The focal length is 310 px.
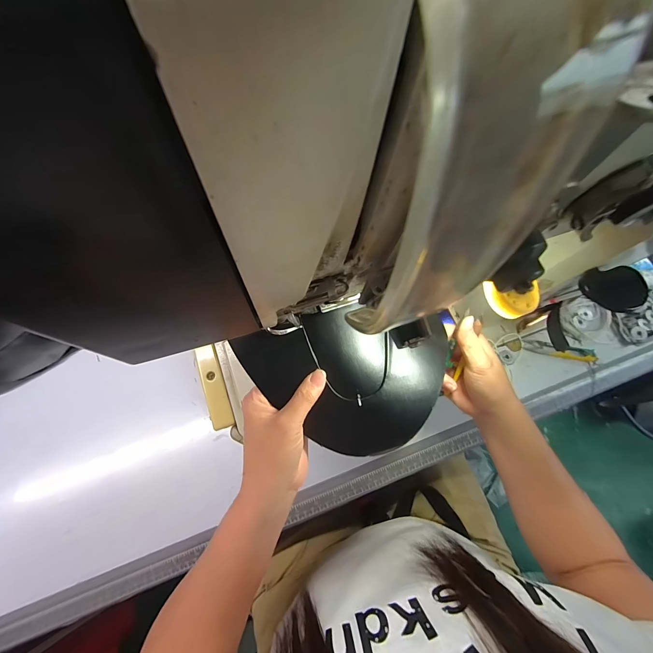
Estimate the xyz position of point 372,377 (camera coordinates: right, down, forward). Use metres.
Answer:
(0.041, 0.045, 0.276)

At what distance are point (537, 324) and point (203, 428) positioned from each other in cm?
53.6

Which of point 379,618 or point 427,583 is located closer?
point 379,618

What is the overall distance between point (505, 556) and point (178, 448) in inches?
19.73

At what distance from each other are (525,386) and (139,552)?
0.56 m

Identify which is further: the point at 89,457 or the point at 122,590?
the point at 89,457

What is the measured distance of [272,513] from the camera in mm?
249

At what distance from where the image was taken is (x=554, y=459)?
1.061 ft

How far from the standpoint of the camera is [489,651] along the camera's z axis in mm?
203

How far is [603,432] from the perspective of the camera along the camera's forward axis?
116.9 cm

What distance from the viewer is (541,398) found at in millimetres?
469

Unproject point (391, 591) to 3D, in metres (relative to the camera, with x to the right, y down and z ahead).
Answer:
(0.056, 0.227, 0.265)

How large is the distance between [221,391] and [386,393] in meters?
0.26

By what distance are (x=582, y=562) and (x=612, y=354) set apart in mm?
317

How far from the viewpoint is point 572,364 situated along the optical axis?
47.5 centimetres

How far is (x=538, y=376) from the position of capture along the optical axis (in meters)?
0.47

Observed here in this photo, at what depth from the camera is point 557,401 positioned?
471 mm

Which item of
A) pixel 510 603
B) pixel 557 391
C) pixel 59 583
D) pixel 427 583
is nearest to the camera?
pixel 510 603

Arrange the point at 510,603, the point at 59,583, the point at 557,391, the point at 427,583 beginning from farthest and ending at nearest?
the point at 557,391
the point at 59,583
the point at 427,583
the point at 510,603

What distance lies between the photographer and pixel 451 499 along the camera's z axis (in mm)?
498

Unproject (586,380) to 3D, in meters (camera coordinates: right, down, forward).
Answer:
(0.395, 0.083, 0.472)

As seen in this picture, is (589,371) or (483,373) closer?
(483,373)

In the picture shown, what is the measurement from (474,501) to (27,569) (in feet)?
1.98
